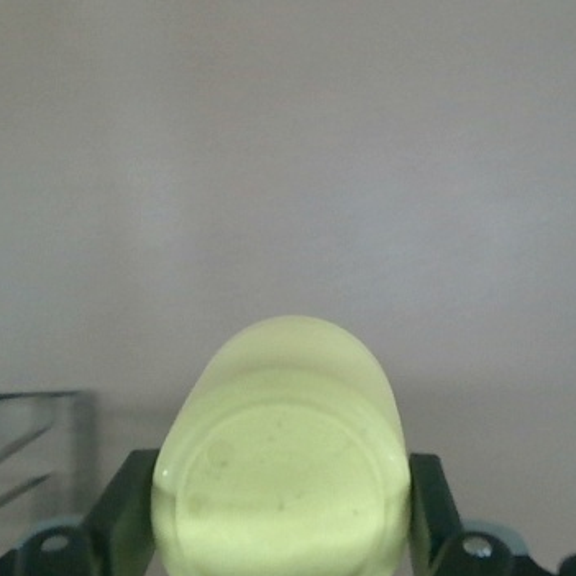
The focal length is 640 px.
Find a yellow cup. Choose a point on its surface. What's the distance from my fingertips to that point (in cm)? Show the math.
Where the fingertips would meet: pixel (288, 483), depth ~ 16.4 cm
Yellow cup: pixel (281, 488), depth ~ 13.1 cm
Ahead = object depth - fingertip depth = 13.1 - 16.4 = -3.3 cm
Right of the fingertips ~ 0.1 cm
Down from the fingertips ~ -1.1 cm
Total distance = sqrt(ahead**2 + right**2 + down**2) = sqrt((-3.3)**2 + 0.1**2 + (-1.1)**2) = 3.5 cm
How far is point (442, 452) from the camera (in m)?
0.411
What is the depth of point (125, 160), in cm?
43.9
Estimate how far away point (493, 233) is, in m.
0.421
